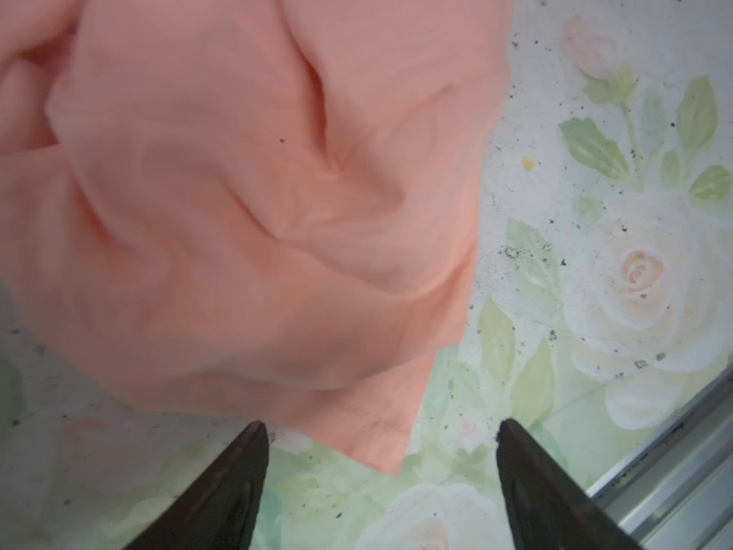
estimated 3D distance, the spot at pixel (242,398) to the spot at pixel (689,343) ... 26.2 cm
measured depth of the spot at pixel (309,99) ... 11.7 cm
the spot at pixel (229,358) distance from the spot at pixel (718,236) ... 29.5 cm
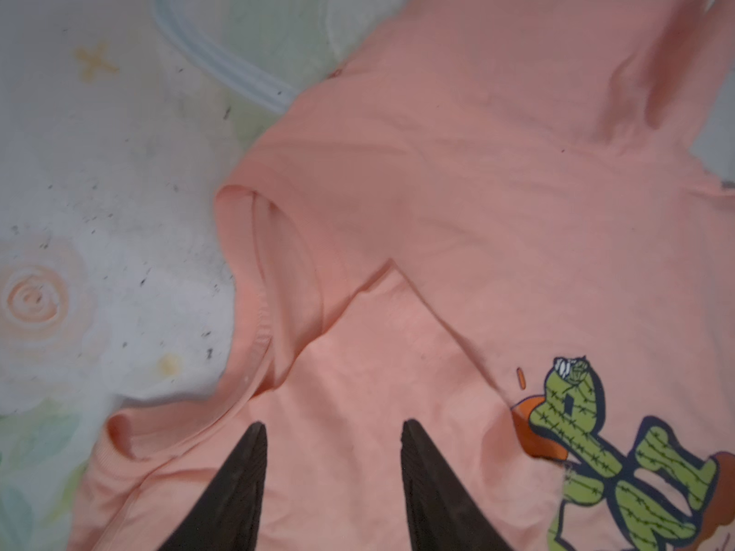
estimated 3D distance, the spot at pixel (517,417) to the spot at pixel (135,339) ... 24.4 cm
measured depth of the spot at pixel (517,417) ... 21.8 cm
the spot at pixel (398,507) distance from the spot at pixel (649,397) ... 18.7 cm
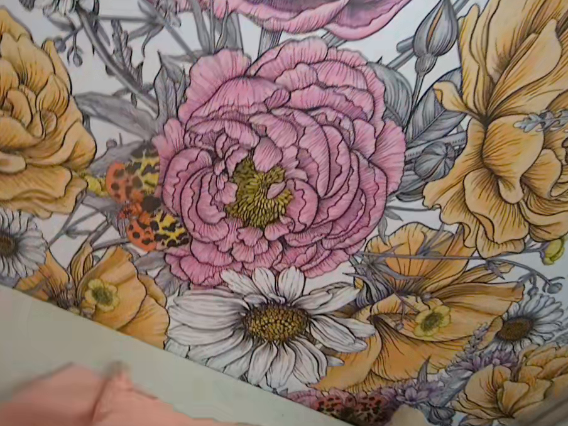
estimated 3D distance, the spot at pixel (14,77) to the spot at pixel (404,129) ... 49.0 cm
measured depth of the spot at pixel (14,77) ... 45.8 cm
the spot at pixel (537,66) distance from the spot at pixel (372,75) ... 19.0 cm
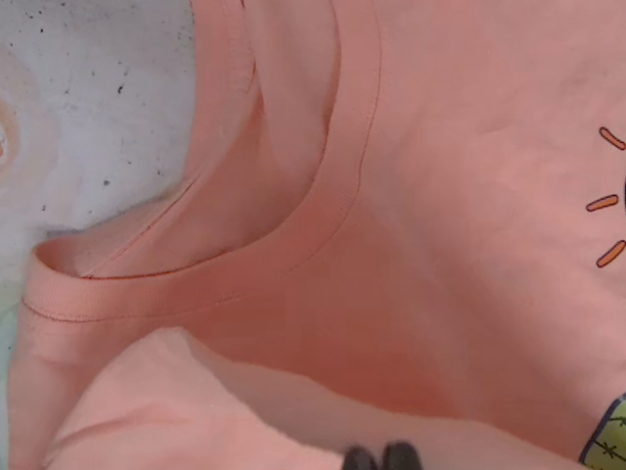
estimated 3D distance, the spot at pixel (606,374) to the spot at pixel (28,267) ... 23.4 cm
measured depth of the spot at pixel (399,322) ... 26.0 cm
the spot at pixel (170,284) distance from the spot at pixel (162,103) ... 6.8 cm
